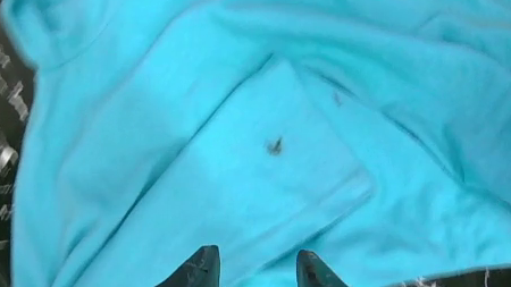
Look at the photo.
Robot, how far are your fingertips from the turquoise cloth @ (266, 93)? Answer in a sentence.

From the end effector fingertips to the turquoise cloth it is 18.2 centimetres.

